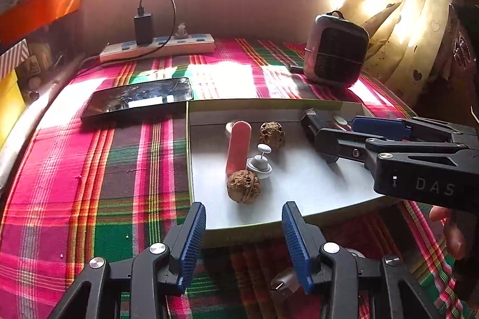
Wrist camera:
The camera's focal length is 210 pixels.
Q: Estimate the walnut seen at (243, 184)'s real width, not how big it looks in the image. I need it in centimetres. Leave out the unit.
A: 2.7
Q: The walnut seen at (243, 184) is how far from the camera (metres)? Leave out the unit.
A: 0.163
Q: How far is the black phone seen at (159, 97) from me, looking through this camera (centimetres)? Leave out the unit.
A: 25.9
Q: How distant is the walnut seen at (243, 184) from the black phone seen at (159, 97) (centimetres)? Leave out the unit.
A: 17.6
